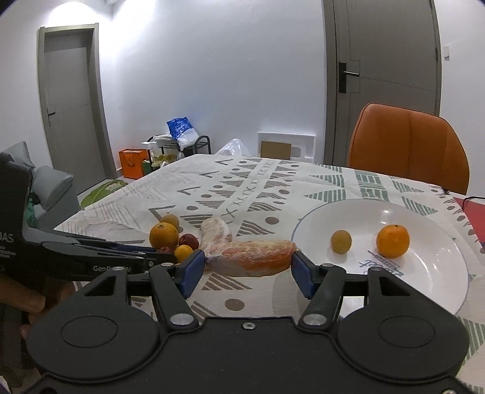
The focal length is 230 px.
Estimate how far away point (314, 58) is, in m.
1.35
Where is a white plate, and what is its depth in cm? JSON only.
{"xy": [424, 273], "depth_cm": 19.0}
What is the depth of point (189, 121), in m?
1.99
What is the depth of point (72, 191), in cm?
124.7
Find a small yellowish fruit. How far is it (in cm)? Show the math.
Location: (341, 241)
Endpoints: (341, 229), (341, 254)
Apparent size = 254 - 229 = 25 px
Real size ≈ 2.8 cm
Distance = focal length × real size / apparent size = 230 × 2.8 / 25 = 25.8 cm
